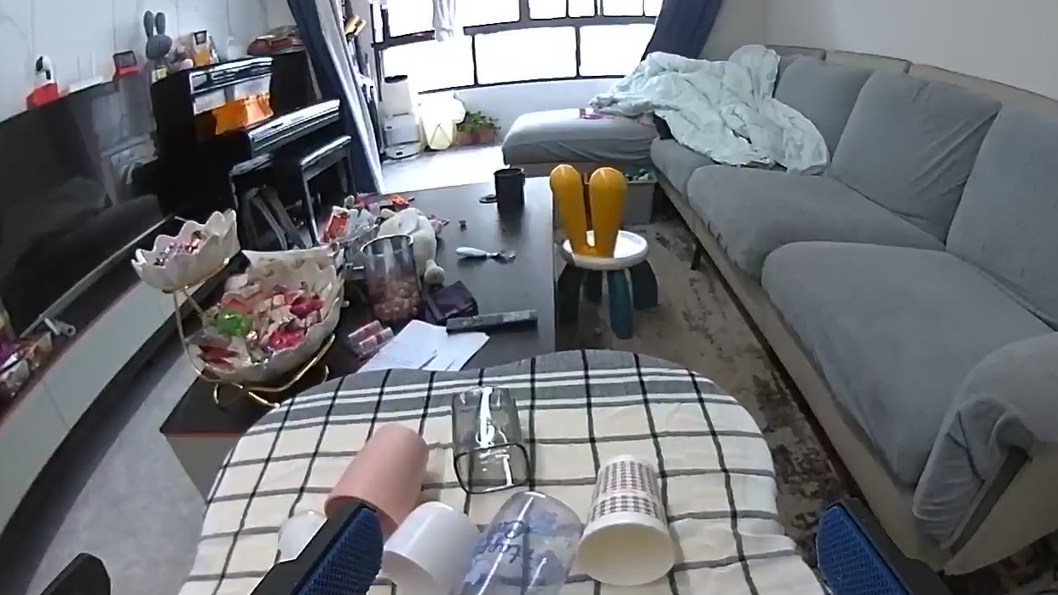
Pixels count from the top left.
Question: In this frame rotated by 180 degrees, is the checked paper cup at [627, 540] to the right or left of the pink cup at [385, 474]?
Answer: left

Question: If the pink cup at [385, 474] had been mistakenly moved to exactly where the checked paper cup at [627, 540] is, which way would it need to go back in the image, left or right?
Answer: left

